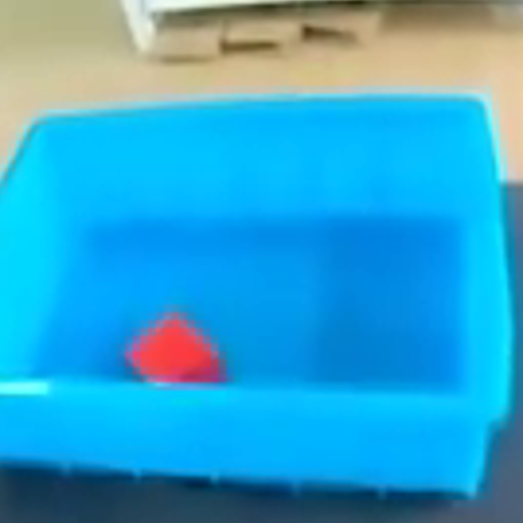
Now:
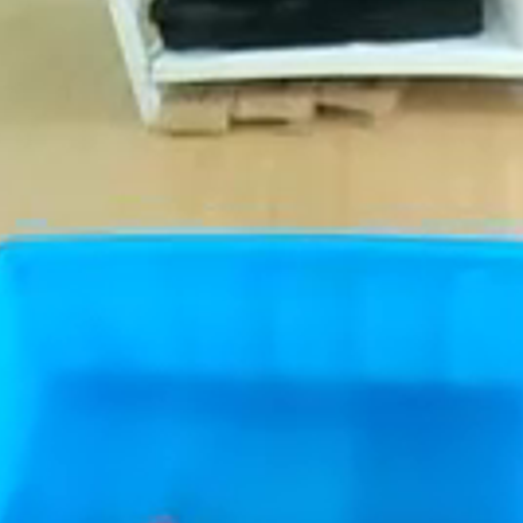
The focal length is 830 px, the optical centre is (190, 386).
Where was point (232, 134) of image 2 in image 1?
[223, 58]
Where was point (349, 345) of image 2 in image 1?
[321, 186]
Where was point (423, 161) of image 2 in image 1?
[407, 77]
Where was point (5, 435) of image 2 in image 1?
[50, 270]
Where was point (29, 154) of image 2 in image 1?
[29, 85]
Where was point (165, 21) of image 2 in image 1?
out of view
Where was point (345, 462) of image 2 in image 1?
[321, 276]
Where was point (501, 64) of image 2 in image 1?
out of view
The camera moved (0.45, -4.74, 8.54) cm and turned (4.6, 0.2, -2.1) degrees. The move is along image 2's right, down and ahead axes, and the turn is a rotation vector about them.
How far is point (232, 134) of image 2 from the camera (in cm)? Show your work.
In image 1: (223, 58)
Lens distortion: too large to triangulate
Estimated depth: about 173.4 cm
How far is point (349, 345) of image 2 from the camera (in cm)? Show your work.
In image 1: (321, 186)
Lens distortion: too large to triangulate
Estimated depth: about 31.6 cm
